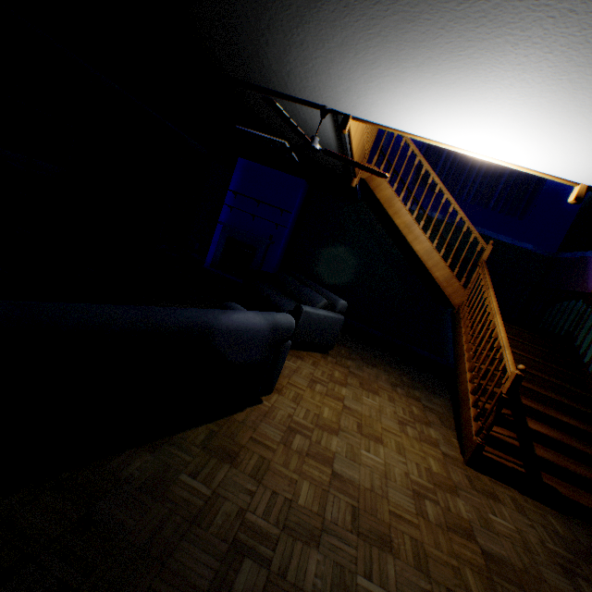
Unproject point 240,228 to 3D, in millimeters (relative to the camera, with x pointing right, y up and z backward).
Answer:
(-1585, 1925, -8383)

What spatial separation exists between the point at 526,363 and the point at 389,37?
5.38 metres

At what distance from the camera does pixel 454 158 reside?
24.1 feet

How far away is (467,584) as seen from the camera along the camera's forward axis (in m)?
1.99

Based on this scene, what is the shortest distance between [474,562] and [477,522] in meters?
0.52

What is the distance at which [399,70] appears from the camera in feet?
7.63

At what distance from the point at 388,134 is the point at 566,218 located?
4749 millimetres

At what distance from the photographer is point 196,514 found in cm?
177

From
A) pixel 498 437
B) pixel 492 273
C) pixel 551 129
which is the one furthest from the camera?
pixel 492 273

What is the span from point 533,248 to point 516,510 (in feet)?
21.5

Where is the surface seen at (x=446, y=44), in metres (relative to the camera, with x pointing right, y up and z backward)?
(0.97, 1.63, -1.92)

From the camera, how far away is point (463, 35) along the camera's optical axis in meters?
1.80

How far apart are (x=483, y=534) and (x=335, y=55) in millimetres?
4168

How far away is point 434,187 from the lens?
7527 millimetres

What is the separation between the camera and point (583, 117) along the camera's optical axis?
208cm

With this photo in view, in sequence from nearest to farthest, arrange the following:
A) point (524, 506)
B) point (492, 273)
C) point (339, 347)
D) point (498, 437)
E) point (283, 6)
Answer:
point (283, 6) < point (524, 506) < point (498, 437) < point (339, 347) < point (492, 273)

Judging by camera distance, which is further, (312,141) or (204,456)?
(312,141)

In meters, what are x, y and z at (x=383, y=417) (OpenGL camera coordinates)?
(1.13, -1.57, -3.81)

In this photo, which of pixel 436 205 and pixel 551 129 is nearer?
pixel 551 129

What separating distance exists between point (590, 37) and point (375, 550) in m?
3.22

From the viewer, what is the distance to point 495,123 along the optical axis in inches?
99.0

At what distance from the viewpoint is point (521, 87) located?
2.03 m

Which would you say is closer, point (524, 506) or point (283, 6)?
point (283, 6)
